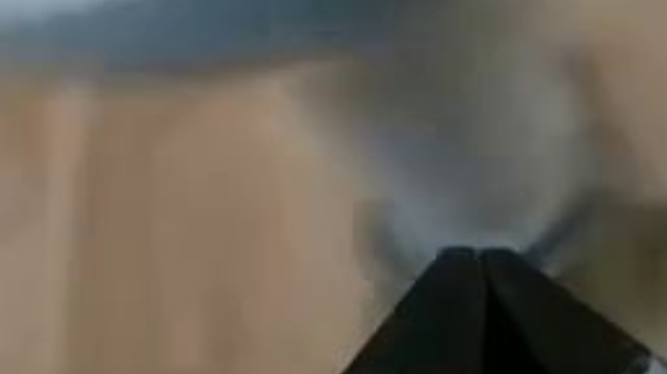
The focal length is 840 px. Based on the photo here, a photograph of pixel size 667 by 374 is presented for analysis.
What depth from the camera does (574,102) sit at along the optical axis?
0.228m

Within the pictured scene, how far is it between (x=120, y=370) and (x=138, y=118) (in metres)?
0.094

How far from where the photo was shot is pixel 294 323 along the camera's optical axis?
0.222 meters

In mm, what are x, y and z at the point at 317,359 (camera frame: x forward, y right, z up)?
(214, -3, -43)

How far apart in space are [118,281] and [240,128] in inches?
2.34

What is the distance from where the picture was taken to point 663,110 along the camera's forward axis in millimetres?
217

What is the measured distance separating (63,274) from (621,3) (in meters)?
0.188

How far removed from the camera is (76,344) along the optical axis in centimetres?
24.7

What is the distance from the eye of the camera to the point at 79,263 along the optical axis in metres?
0.265

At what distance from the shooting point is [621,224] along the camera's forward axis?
0.654ft

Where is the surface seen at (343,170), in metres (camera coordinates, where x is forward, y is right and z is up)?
(0.244, 0.004, 0.005)

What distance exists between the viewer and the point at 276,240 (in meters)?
0.239

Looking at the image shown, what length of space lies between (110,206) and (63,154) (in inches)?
1.52

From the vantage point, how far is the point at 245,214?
0.249 meters

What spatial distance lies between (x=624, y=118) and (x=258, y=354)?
0.115 meters

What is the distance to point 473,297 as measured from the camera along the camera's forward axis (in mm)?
86

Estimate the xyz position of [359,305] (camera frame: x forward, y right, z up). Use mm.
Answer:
(217, 7, -30)
